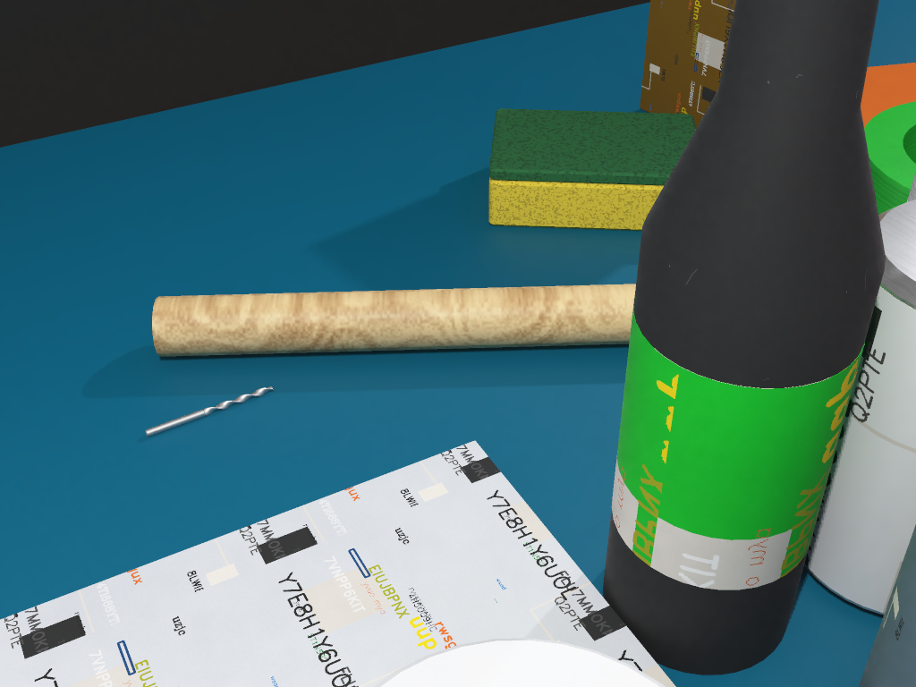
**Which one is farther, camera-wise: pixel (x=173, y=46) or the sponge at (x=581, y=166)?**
pixel (x=173, y=46)

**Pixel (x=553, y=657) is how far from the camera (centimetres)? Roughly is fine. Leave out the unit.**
19

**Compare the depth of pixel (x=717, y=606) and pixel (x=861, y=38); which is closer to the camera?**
pixel (x=861, y=38)

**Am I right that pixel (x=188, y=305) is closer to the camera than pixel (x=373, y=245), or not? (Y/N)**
Y

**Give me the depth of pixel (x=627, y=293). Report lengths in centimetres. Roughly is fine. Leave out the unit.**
46

